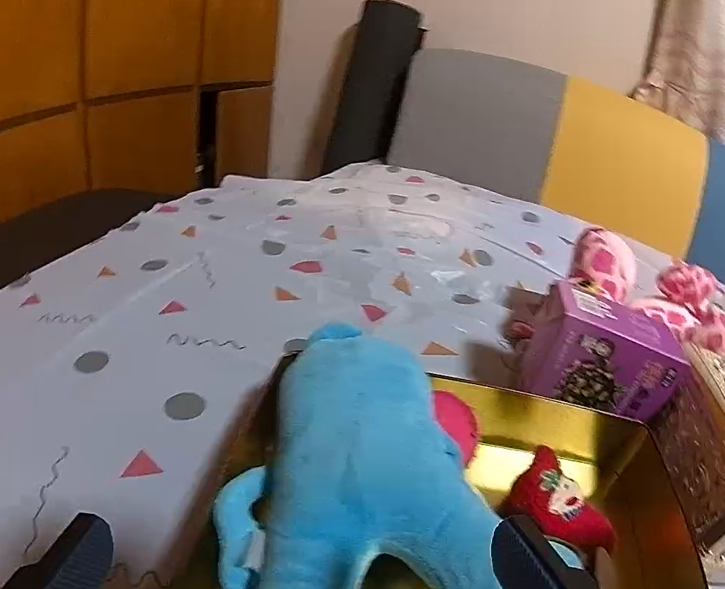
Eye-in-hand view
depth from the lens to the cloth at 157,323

38.5 cm

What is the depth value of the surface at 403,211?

68.3 cm

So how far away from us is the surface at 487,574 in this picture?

15.0 cm

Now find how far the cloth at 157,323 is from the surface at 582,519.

37.5 cm

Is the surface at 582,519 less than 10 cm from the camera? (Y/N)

N

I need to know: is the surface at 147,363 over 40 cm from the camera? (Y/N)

N

